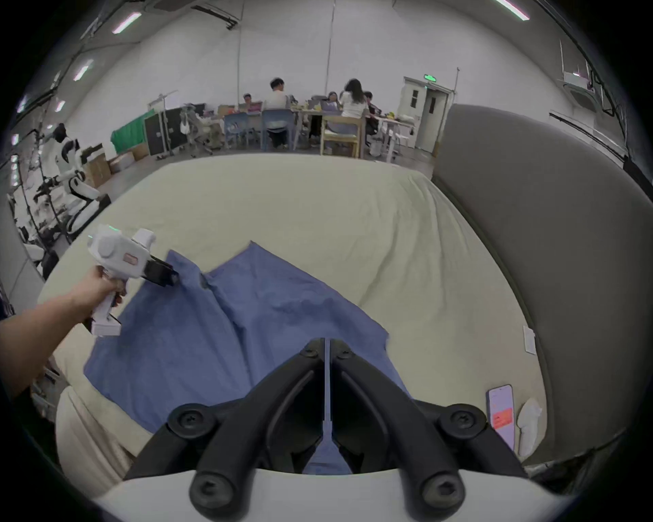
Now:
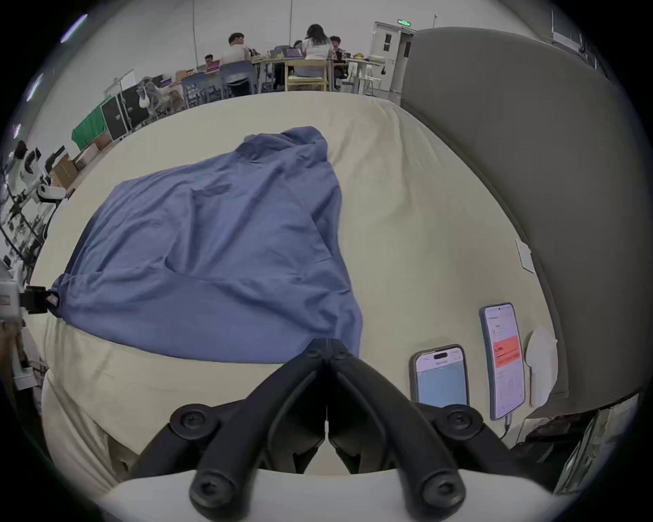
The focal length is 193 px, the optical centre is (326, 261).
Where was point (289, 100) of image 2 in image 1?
[332, 171]
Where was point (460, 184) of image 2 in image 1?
[484, 278]
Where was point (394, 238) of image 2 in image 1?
[433, 338]
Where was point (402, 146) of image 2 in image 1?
[439, 240]
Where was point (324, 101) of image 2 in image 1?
[367, 175]
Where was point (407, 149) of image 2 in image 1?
[443, 242]
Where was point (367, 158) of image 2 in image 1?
[413, 257]
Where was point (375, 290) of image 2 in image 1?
[419, 380]
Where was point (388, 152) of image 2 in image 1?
[428, 248]
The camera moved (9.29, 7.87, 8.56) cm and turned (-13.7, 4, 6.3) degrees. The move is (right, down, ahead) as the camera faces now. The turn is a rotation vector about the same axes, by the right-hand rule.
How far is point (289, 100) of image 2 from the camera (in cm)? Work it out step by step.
In image 1: (332, 171)
Lens distortion: too large to triangulate
Depth ~ 66.7 cm
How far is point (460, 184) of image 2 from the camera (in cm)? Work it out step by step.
In image 1: (484, 278)
Lens distortion: too large to triangulate
Depth ~ 37.0 cm
